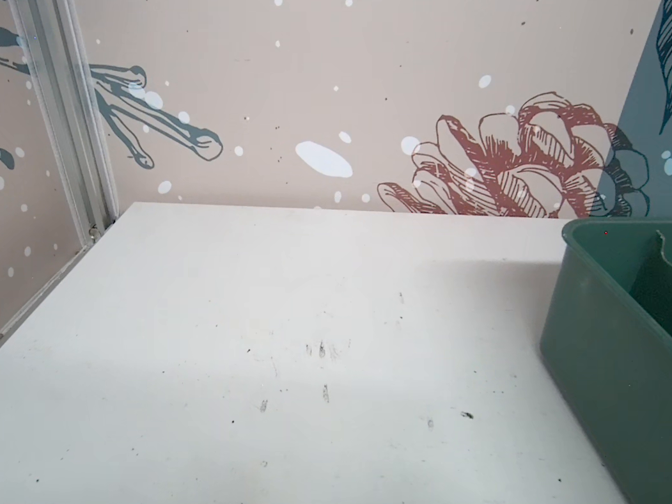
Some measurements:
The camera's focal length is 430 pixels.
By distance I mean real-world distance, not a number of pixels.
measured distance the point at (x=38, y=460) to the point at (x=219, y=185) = 339 millimeters.
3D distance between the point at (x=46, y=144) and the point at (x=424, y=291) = 405 millimeters.
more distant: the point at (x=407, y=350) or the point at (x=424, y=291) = The point at (x=424, y=291).
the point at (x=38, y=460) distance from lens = 212 millimeters.
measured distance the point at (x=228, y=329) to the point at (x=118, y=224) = 219 millimeters.
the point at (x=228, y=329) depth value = 314 millimeters.
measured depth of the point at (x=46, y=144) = 421 millimeters.
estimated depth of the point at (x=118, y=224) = 442 millimeters.
